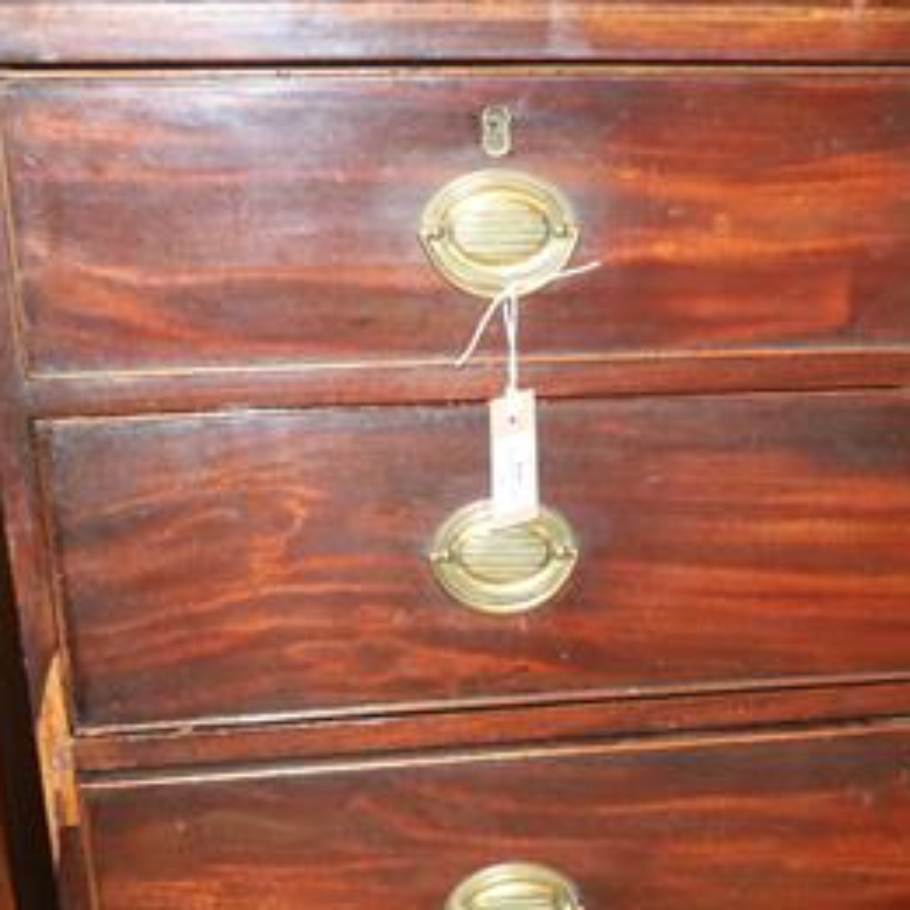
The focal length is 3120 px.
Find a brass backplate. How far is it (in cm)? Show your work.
Pixel: (498, 232)
Edges: (421, 229), (579, 232)
Apparent span = √((579 − 421)² + (232 − 229)²) = 158 px
Real span ≈ 8.6 cm
Distance from the camera = focal length × real span ÷ apparent span = 3120 × 8.6 ÷ 158 = 169.8 cm
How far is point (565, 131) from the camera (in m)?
1.685
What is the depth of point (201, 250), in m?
1.669
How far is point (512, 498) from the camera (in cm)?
175.6
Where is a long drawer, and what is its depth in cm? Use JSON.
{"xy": [841, 530], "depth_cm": 182.2}
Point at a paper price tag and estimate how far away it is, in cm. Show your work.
Pixel: (512, 456)
Edges: (512, 393), (516, 519)
Apparent span = √((516 − 512)² + (519 − 393)²) = 126 px
Real span ≈ 7.1 cm
Distance from the camera = focal length × real span ÷ apparent span = 3120 × 7.1 ÷ 126 = 175.8 cm
